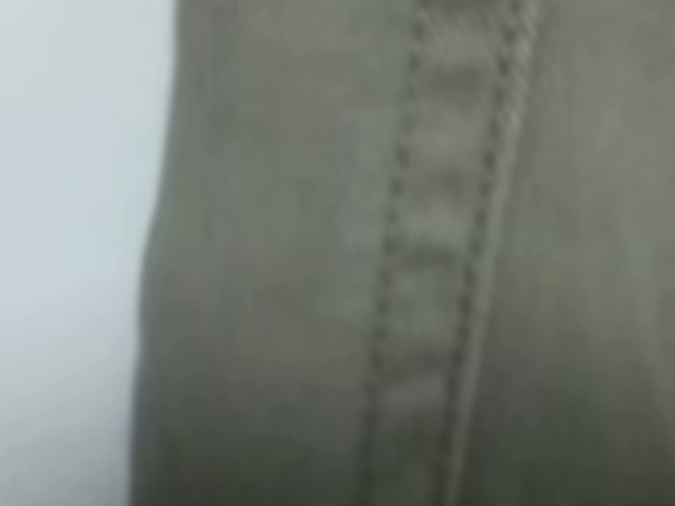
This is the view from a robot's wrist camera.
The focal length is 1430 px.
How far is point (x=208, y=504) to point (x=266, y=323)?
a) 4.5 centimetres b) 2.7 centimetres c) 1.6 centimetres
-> c)
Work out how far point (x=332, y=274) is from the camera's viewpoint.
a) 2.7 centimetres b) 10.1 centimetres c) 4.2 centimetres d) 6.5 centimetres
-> b)
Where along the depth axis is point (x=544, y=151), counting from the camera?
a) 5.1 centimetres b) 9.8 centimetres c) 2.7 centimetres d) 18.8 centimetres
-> b)
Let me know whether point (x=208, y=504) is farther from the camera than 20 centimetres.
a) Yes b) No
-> b)
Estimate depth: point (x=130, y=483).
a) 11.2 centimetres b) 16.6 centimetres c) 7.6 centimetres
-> a)
